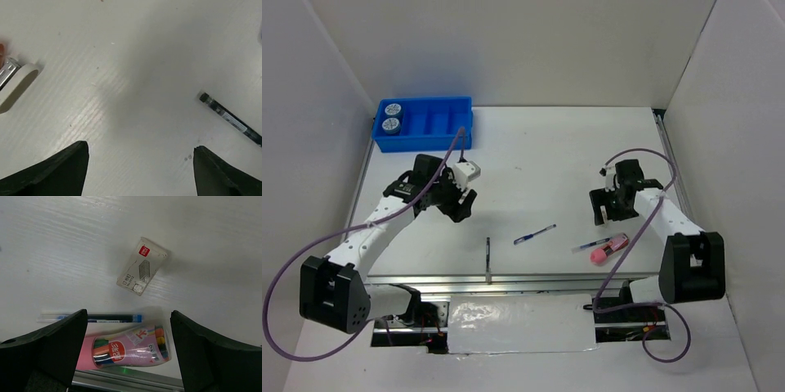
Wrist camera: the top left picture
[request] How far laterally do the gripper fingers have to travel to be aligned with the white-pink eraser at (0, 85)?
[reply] Compared with the fingertips, the white-pink eraser at (0, 85) sits off to the side by 0.129 metres to the left.
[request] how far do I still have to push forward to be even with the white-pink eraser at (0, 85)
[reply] Ignoring sideways offset, the white-pink eraser at (0, 85) is ahead of the fingertips along the approach axis by 0.087 metres.
